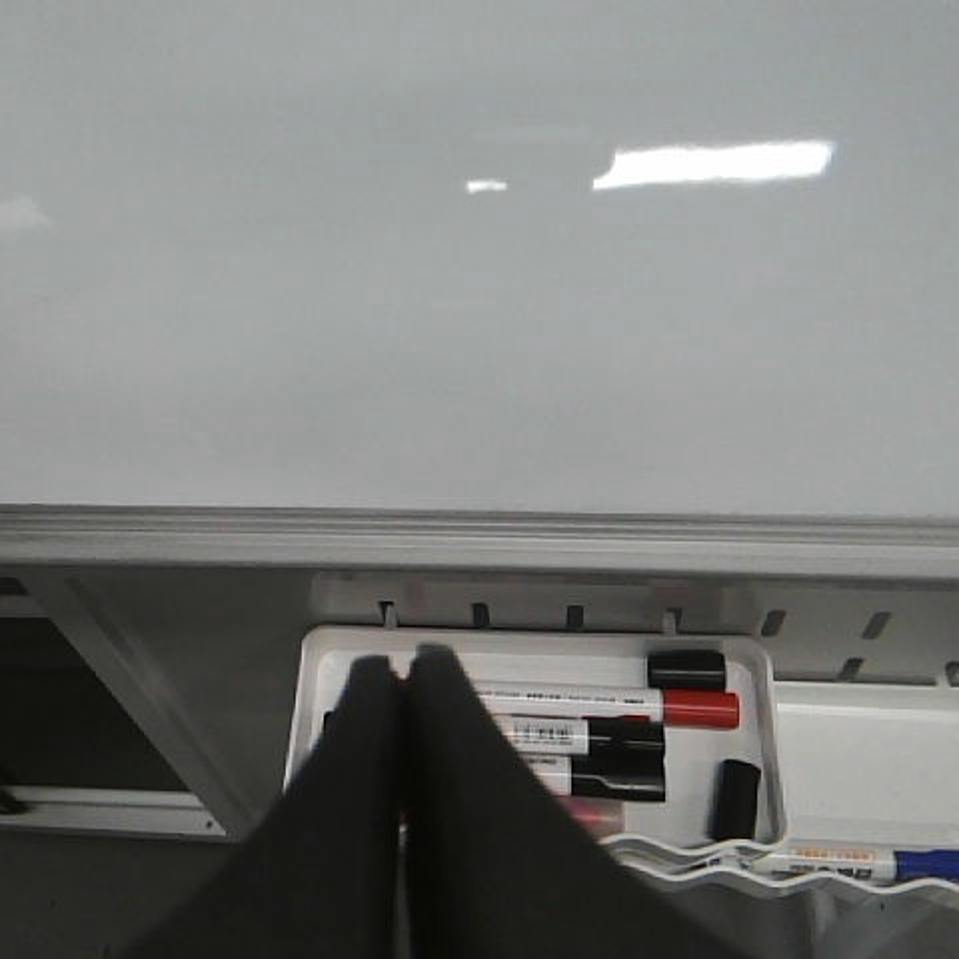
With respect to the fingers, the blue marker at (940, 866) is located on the right.
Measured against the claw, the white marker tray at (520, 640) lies right.
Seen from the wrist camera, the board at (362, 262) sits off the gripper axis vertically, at 2.6 cm up.
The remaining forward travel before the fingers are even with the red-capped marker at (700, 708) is 24.0 cm.
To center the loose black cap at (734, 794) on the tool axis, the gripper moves 13.0 cm to the right and 18.7 cm down.
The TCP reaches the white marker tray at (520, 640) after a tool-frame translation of 5.2 cm to the right, 15.1 cm down and 26.8 cm forward.
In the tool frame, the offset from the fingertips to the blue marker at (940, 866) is 21.5 cm to the right, 22.0 cm down and 21.0 cm forward.
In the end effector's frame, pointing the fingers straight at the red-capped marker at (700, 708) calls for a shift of 12.2 cm to the right and 16.6 cm down.
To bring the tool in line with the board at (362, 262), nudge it left.
